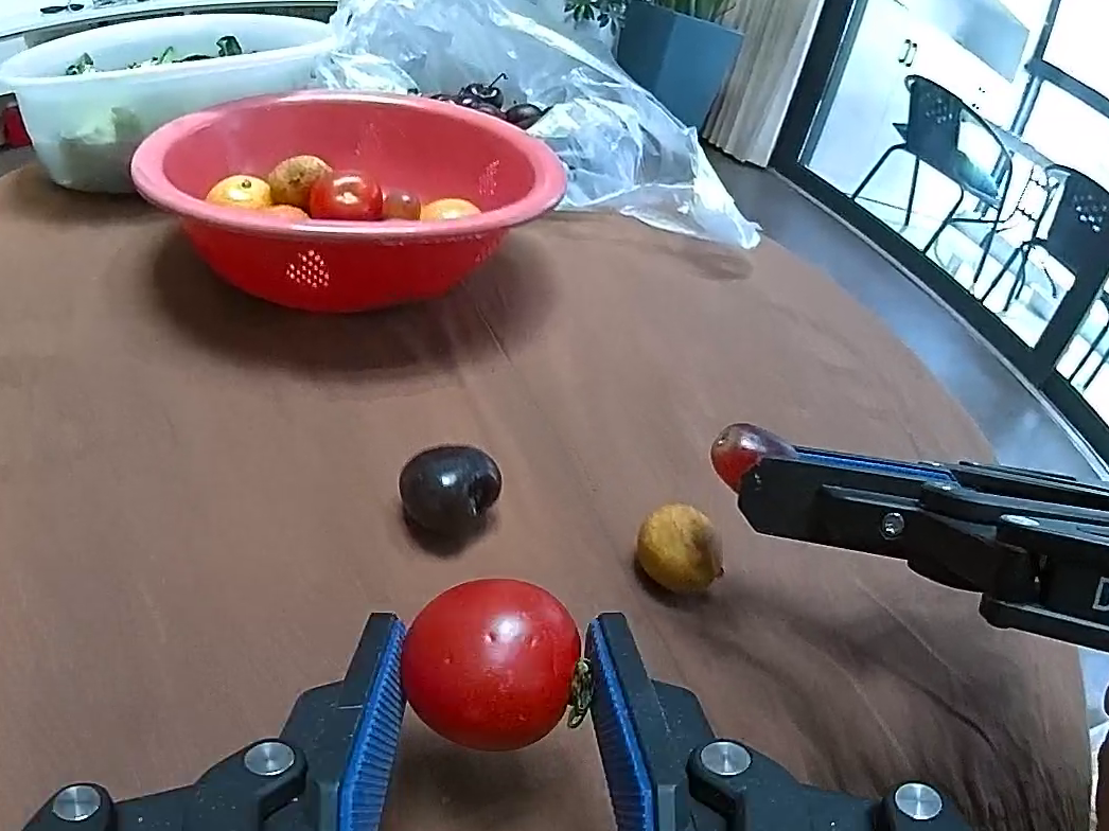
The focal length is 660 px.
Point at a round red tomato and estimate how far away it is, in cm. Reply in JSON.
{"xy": [494, 647], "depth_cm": 10.6}
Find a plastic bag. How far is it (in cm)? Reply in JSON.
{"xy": [423, 24], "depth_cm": 35.9}
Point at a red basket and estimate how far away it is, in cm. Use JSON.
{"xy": [436, 148], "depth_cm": 33.3}
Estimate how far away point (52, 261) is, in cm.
26.4
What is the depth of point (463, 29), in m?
0.378
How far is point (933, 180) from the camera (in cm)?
207.0
